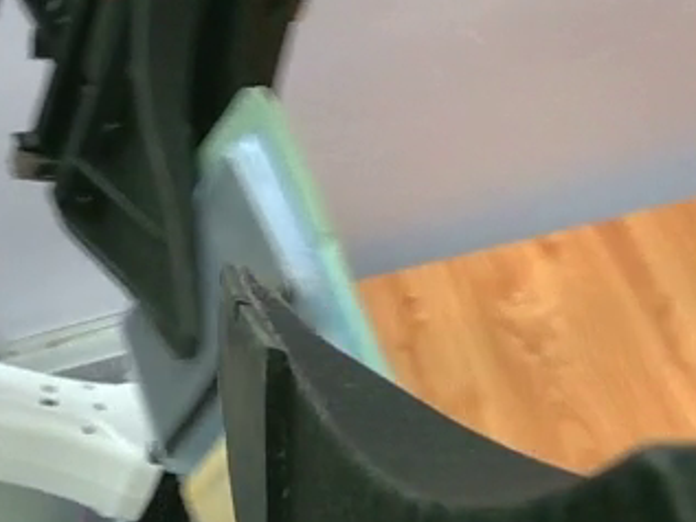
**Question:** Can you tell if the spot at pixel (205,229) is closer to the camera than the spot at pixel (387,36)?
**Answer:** Yes.

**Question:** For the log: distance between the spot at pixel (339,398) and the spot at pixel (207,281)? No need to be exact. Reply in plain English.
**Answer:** A string stretched from the spot at pixel (339,398) to the spot at pixel (207,281) would measure 19 centimetres.

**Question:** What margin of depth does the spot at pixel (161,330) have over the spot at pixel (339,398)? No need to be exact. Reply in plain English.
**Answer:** Taking the spot at pixel (339,398) as the reference, the spot at pixel (161,330) is farther away by 19 centimetres.

